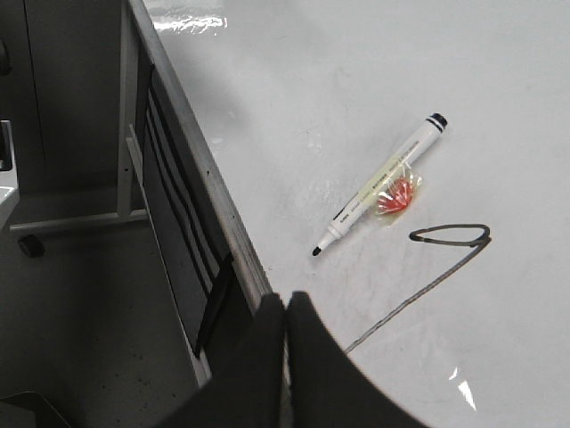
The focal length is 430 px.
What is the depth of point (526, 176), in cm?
29.2
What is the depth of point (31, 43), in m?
1.056
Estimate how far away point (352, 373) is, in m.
0.075
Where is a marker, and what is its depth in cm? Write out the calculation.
Pixel: (422, 138)
Endpoints: (312, 253), (443, 117)
Size in the image = sqrt((443 - 312)^2 + (253 - 117)^2) = 189 px
Real size ≈ 14.2 cm
Distance = focal length * real size / size in the image = 430 * 14.2 / 189 = 32.3 cm
